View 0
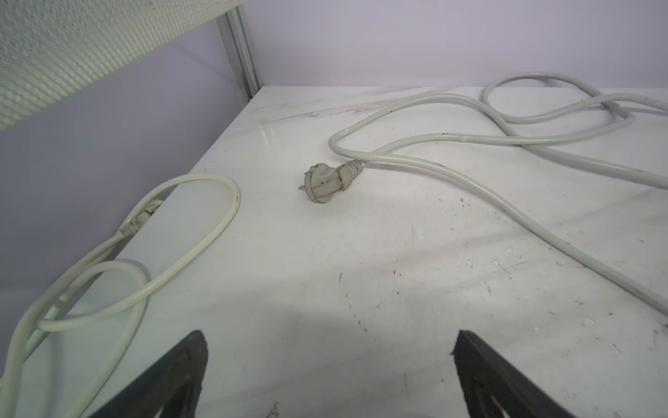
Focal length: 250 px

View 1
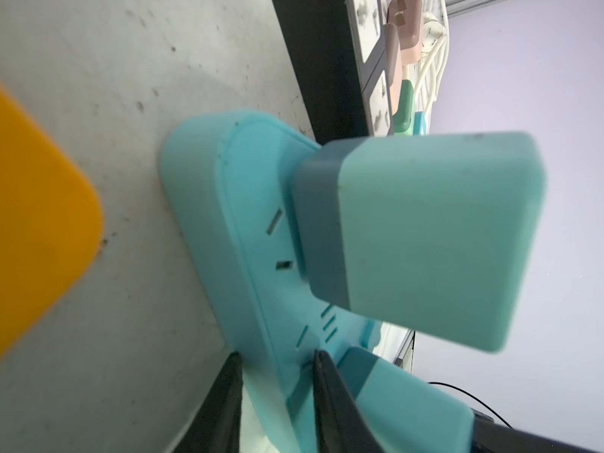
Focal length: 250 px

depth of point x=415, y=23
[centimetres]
24.3
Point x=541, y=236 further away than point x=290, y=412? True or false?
true
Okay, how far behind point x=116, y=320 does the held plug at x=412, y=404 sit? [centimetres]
2.7
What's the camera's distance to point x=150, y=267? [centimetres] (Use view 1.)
7.3
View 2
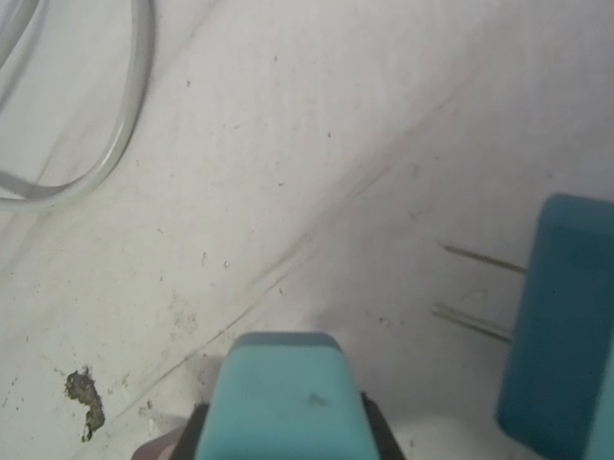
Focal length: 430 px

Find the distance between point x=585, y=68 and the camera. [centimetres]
9.3
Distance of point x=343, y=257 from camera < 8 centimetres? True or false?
false
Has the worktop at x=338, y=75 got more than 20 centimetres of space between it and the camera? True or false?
false
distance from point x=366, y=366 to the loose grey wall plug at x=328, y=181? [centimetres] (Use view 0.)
13.2
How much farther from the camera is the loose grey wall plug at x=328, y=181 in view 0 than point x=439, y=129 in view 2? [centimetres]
10.8
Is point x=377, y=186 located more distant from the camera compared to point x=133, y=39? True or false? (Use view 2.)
false
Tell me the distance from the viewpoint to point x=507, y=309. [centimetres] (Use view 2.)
10.2
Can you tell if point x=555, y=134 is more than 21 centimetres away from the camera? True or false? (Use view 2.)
false
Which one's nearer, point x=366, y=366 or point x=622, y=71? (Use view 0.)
point x=366, y=366
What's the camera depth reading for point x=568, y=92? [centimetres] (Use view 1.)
56.8
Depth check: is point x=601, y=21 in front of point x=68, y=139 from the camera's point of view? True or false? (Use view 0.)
false
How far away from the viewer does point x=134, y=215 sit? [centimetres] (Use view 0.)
26.8
